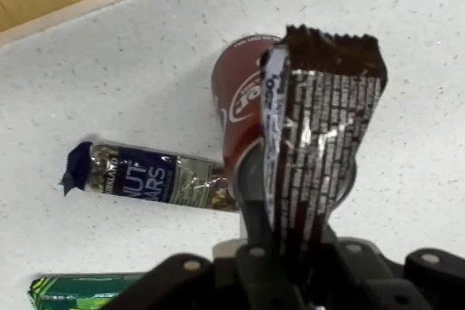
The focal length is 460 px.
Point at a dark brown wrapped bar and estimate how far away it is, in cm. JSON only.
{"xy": [322, 129], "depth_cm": 12.0}
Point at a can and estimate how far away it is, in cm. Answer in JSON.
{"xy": [240, 86], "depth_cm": 22.8}
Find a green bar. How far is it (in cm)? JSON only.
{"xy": [77, 295], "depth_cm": 36.2}
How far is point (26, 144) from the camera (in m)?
0.302
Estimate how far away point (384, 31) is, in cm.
26.8
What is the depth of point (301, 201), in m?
0.130
